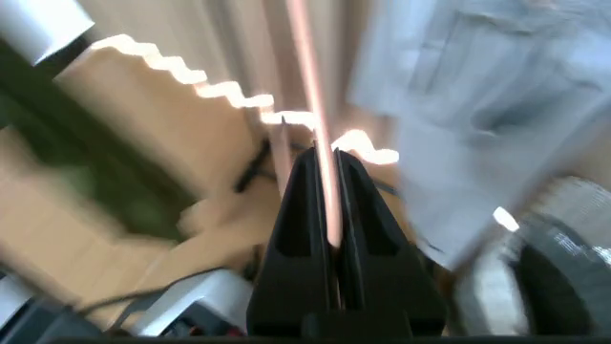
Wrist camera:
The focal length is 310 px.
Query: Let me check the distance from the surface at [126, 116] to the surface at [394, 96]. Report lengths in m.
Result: 1.245 m
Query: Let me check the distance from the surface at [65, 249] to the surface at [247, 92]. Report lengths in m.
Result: 0.913 m
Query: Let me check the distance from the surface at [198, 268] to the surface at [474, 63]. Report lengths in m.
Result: 1.013 m
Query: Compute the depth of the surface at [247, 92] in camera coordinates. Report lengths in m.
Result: 1.247 m
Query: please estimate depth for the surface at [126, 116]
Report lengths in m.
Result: 1.394 m
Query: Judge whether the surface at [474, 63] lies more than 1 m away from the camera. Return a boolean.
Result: false
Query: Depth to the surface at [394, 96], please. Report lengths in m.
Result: 0.651 m
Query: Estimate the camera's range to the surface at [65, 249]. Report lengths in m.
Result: 1.154 m
